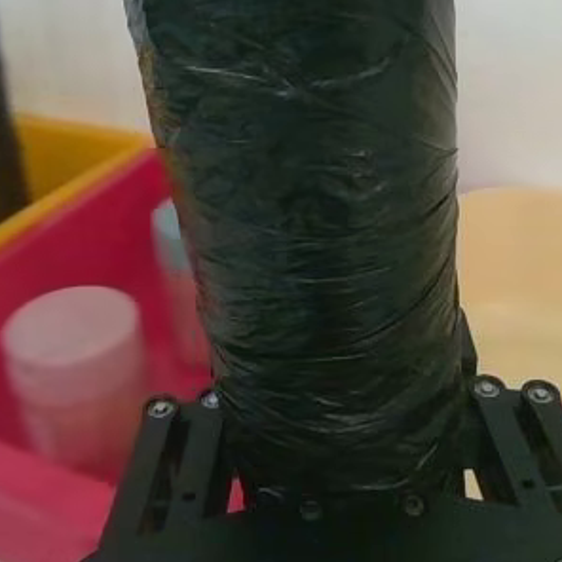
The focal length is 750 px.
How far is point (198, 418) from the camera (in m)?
0.143
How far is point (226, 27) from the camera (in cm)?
8.8
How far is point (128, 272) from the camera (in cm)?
43.6
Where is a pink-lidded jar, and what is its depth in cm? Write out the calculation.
Location: (74, 348)
Endpoints: (12, 385), (142, 380)
Apparent span = √((142 - 12)² + (385 - 380)²) = 130 px
Physical span ≈ 4.7 cm
Distance from the camera = focal length · physical span / apparent span = 750 · 4.7 / 130 = 27.1 cm
